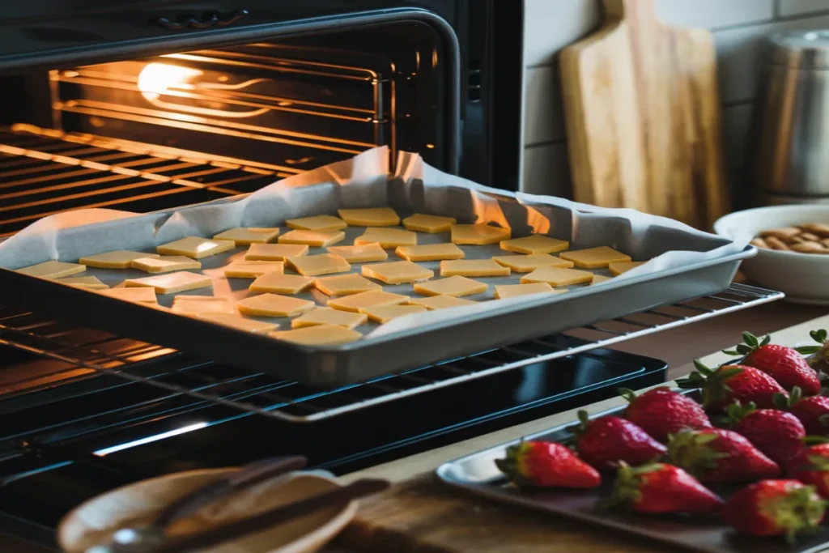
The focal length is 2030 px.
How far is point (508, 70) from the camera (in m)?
1.253
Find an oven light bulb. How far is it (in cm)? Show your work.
Location: (163, 78)
Edge pixels: (138, 85), (198, 70)
Apparent size = √((198 - 138)² + (85 - 70)²) = 62 px
Actual size ≈ 3.9 cm
Depth = focal length · actual size / apparent size = 2030 · 3.9 / 62 = 127.7 cm
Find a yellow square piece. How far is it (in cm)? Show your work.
Location: (317, 335)
Edge pixels: (269, 335), (361, 335)
Apparent size = 361 - 269 = 92 px
Actual size ≈ 4.7 cm
Depth = focal length · actual size / apparent size = 2030 · 4.7 / 92 = 103.7 cm
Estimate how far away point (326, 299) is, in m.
1.116
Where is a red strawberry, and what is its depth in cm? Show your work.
Location: (661, 490)
Edge pixels: (614, 485), (722, 499)
Apparent size = √((722 - 614)² + (499 - 485)²) = 109 px
Actual size ≈ 5.0 cm
Depth = focal length · actual size / apparent size = 2030 · 5.0 / 109 = 93.1 cm
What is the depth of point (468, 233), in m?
1.238
